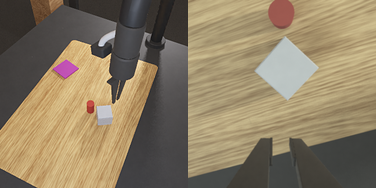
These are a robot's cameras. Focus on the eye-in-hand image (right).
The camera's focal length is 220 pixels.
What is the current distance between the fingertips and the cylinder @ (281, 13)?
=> approx. 5.5 inches
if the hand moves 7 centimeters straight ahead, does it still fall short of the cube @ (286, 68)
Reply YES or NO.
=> YES
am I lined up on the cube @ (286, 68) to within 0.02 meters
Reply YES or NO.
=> NO
